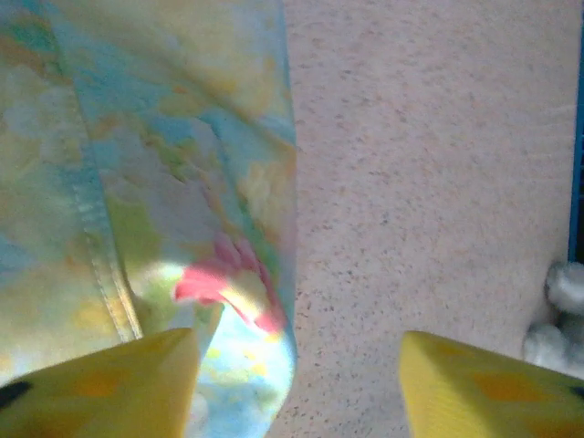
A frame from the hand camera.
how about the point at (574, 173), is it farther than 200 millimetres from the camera yes
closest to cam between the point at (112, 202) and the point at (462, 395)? point at (462, 395)
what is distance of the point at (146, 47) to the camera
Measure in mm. 137
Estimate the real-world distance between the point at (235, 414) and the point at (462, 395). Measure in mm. 122
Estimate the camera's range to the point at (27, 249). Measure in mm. 114
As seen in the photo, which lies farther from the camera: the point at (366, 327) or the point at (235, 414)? point at (366, 327)
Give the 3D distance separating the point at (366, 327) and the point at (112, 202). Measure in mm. 178
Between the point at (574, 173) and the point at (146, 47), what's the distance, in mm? 470
